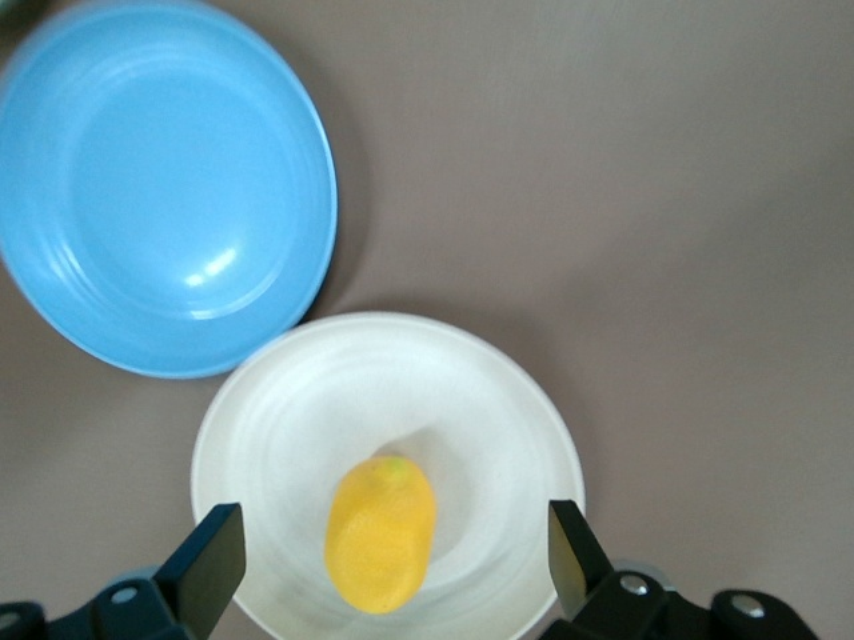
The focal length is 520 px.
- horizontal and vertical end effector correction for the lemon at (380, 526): 0.5 inches left, 2.2 inches down
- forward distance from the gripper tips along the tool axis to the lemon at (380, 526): 3.7 inches
